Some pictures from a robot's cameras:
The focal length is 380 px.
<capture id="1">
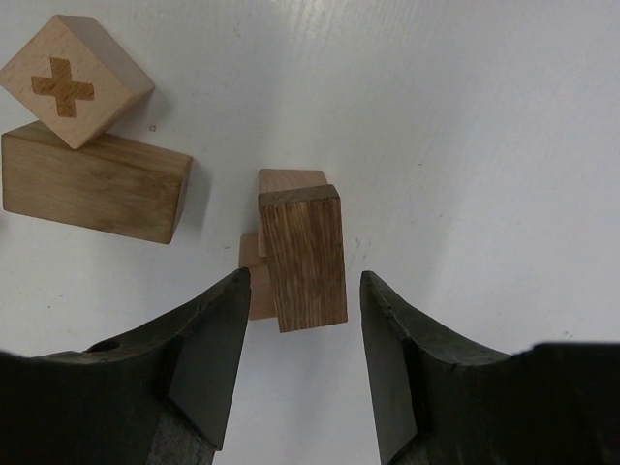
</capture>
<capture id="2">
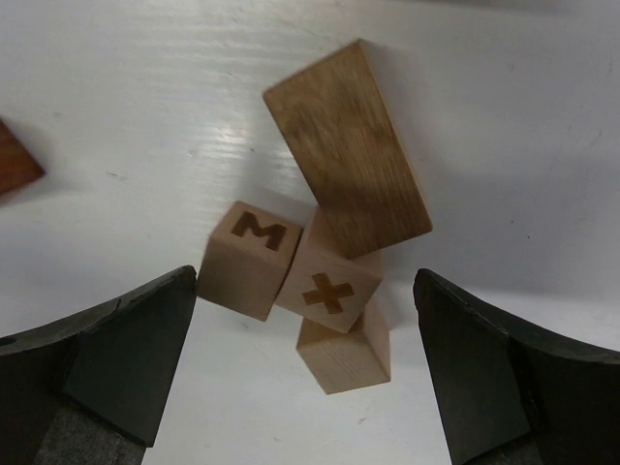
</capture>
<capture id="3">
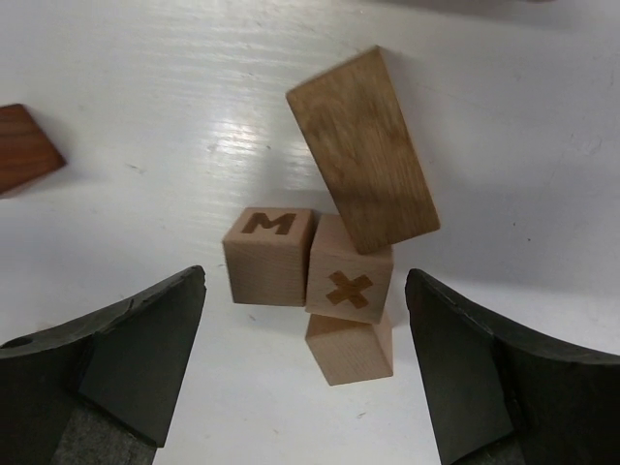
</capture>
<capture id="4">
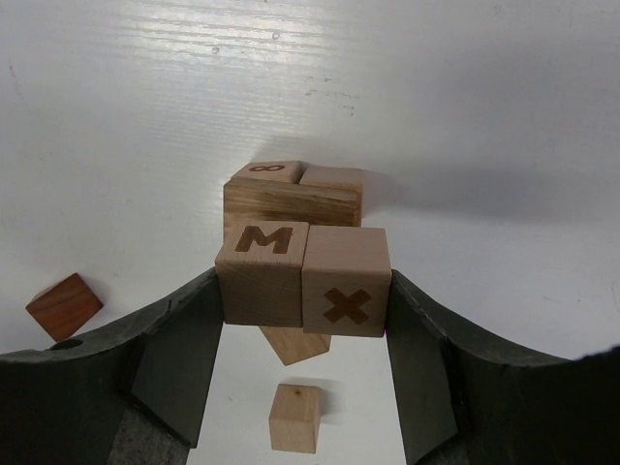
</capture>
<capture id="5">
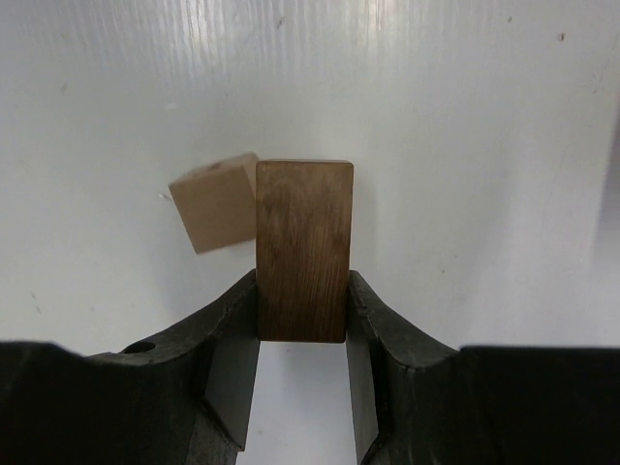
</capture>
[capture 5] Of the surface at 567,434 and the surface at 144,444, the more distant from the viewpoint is the surface at 144,444.
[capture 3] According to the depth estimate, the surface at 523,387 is 6.4 cm from the camera.
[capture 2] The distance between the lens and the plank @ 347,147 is 10.9 cm.
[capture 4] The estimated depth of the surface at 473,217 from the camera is 20.4 cm.
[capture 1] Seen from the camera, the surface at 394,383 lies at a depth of 7.7 cm.
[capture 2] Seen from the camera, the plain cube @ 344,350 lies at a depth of 14.8 cm.
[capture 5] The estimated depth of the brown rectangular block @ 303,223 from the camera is 12.6 cm.
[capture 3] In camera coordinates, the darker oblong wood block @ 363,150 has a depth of 11.7 cm.
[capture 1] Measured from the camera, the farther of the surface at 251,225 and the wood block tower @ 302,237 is the surface at 251,225.
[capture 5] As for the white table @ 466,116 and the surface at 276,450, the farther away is the surface at 276,450.
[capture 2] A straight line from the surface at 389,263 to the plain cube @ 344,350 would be 4.0 cm long.
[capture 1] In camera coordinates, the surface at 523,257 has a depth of 21.7 cm.
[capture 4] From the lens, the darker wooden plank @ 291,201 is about 16.6 cm away.
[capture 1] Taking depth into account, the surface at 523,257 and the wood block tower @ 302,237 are 14.7 cm apart.
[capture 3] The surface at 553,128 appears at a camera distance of 13.3 cm.
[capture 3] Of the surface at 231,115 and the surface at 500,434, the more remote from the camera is the surface at 231,115.
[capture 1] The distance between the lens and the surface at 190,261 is 19.0 cm.
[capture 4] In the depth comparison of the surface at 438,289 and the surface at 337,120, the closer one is the surface at 337,120.
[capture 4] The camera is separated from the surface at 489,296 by 22.2 cm.
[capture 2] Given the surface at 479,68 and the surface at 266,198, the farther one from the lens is the surface at 266,198.
